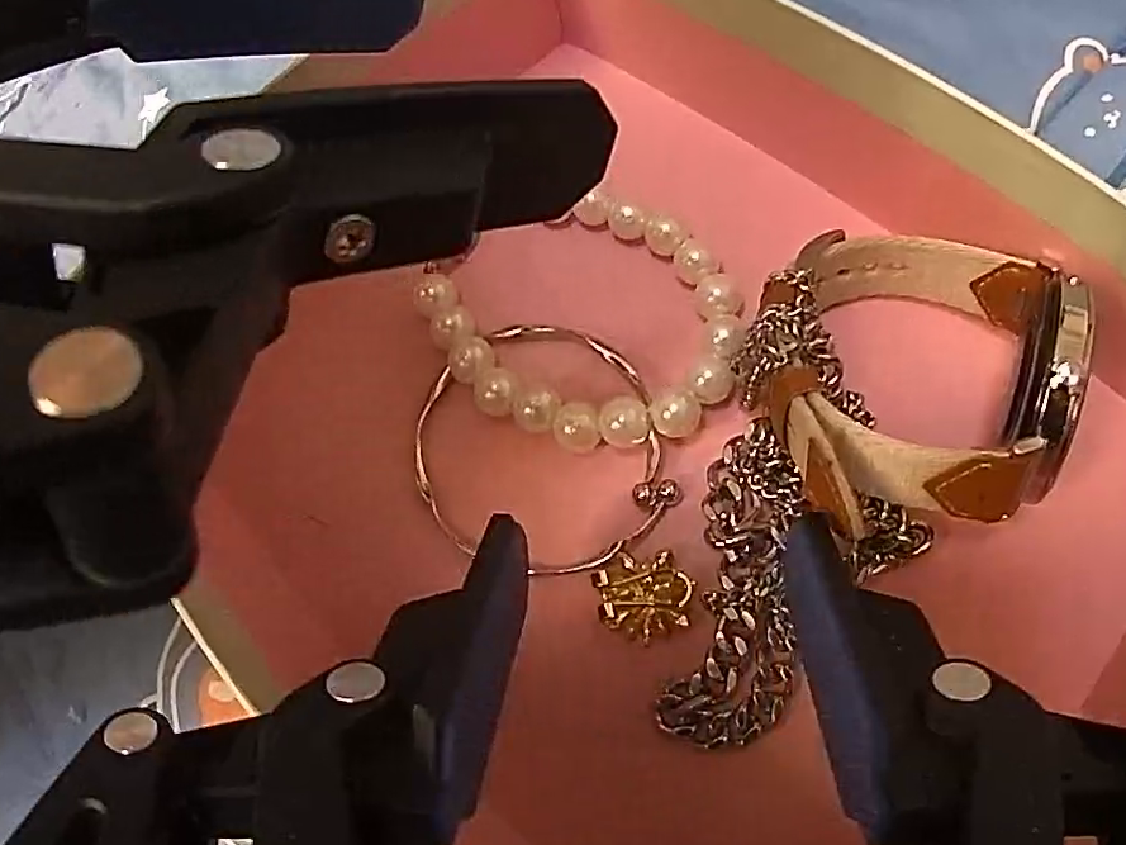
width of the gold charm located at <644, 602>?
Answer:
Roughly 1.7 centimetres
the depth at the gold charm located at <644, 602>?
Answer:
Roughly 13.4 centimetres
